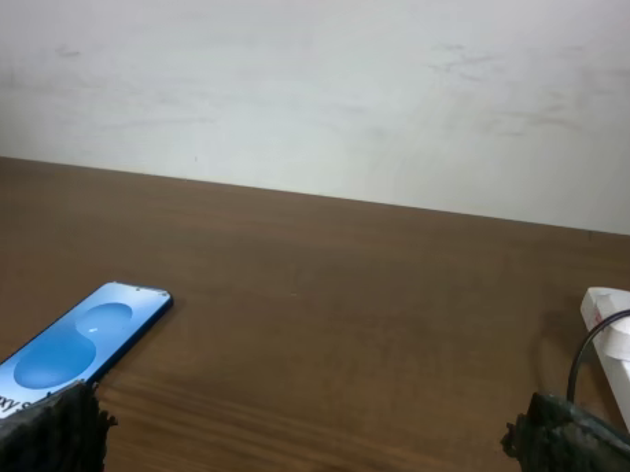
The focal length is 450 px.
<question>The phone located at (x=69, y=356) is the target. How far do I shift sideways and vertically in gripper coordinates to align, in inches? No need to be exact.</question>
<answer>You'd move 7 in left and 6 in down.</answer>
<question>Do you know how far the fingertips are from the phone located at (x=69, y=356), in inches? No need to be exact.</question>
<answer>Around 12 in, I'd say.</answer>
